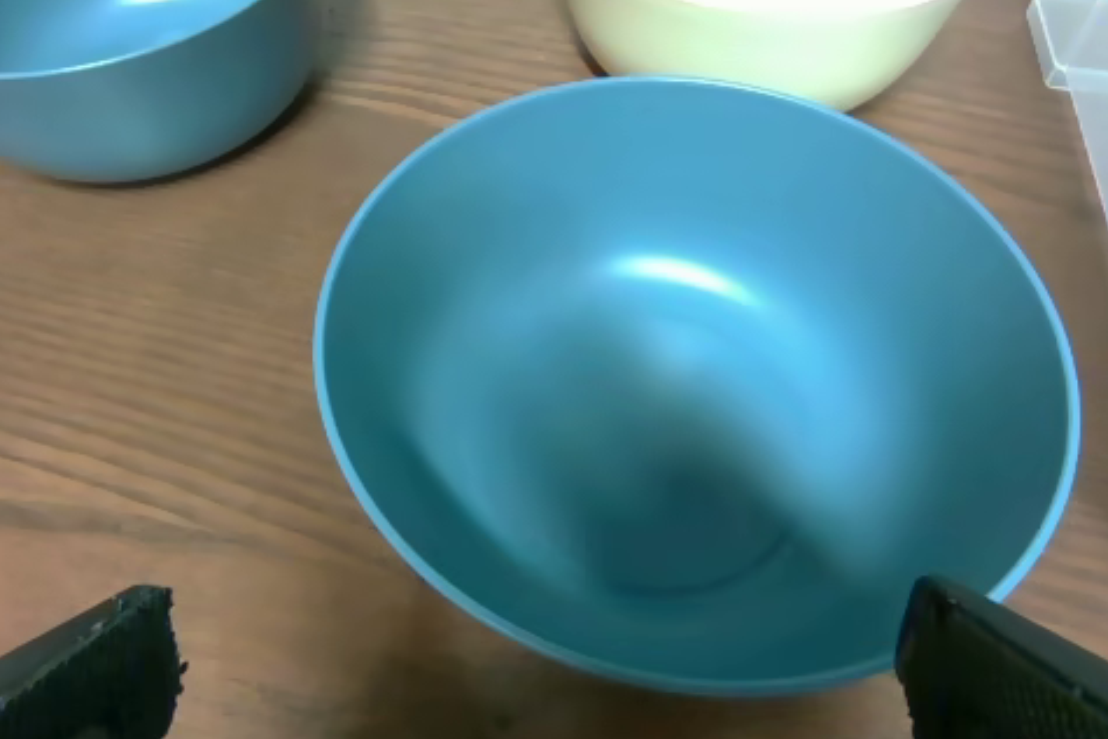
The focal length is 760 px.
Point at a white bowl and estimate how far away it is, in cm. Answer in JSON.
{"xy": [805, 12], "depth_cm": 23.8}
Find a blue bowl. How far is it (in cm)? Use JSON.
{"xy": [696, 383], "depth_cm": 23.0}
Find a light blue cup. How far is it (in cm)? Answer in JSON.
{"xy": [47, 29], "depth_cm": 33.2}
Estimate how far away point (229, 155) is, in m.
0.300
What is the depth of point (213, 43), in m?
0.242
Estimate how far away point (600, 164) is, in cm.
23.1
